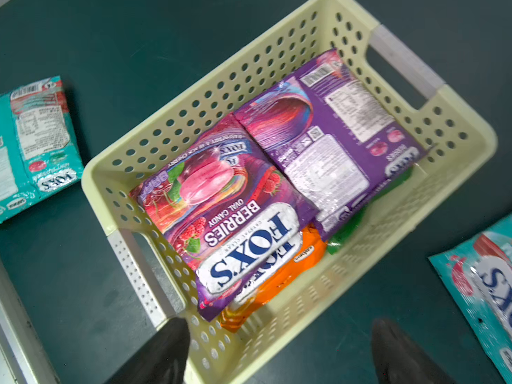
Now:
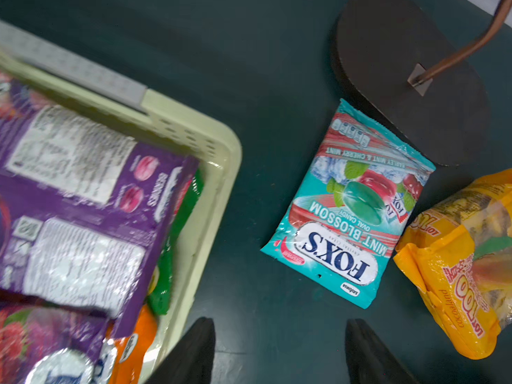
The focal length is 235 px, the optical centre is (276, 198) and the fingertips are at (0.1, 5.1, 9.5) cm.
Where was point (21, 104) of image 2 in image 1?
[345, 74]
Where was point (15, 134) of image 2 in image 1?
[336, 85]
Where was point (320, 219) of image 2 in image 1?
[509, 261]
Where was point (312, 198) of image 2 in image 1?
[506, 239]
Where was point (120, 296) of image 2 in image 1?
[334, 207]
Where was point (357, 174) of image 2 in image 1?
out of view
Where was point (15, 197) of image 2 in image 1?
[319, 114]
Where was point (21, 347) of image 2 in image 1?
[273, 189]
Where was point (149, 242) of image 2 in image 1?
[374, 181]
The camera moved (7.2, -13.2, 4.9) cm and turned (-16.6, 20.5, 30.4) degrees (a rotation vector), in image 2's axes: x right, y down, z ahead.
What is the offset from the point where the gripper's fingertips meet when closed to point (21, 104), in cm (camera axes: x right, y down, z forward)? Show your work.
In image 1: (345, 74)
Lens distortion: small, but non-square pixels can throw off triangulation
Depth by eye ≈ 15.8 cm
Right of the camera ≈ -17.3 cm
Down from the camera ≈ -5.9 cm
From the fingertips = (right, down, depth) − fingertips = (-17.3, -5.9, 15.8) − (0.1, 5.1, 9.5) = (-17.4, -11.0, 6.3) cm
Between the fingers? no
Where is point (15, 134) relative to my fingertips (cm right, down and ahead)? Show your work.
In image 1: (336, 85)
Lens distortion: small, but non-square pixels can throw off triangulation
Depth by eye ≈ 15.5 cm
Right of the camera ≈ -17.4 cm
Down from the camera ≈ -4.0 cm
From the fingertips = (right, down, depth) − fingertips = (-17.4, -4.0, 15.5) − (0.1, 5.1, 9.5) = (-17.5, -9.1, 6.0) cm
Between the fingers? no
